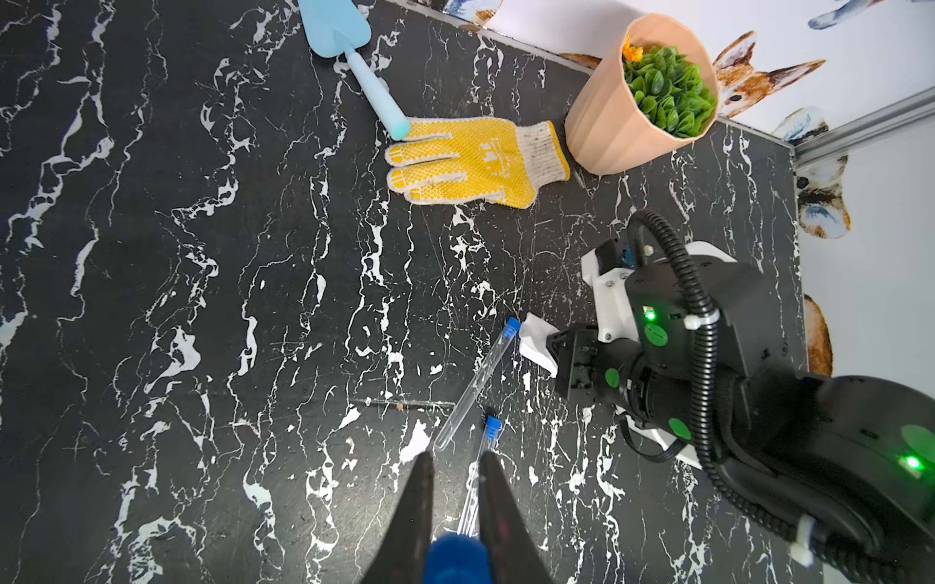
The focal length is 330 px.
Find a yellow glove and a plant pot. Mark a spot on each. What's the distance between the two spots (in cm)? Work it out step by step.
Yellow glove: pixel (465, 159), depth ≈ 38.6 cm
Plant pot: pixel (611, 136), depth ≈ 37.2 cm
Offset in the image plane ≈ 16.7 cm
Depth offset = 38.6 − 37.2 = 1.4 cm
Total distance = √(offset in the image plane² + depth offset²) = √(16.7² + 1.4²) = 16.8 cm
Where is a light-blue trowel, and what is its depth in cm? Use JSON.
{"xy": [336, 25], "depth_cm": 36.3}
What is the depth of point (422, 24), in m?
0.410
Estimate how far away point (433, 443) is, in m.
0.352
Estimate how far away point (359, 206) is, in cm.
36.0
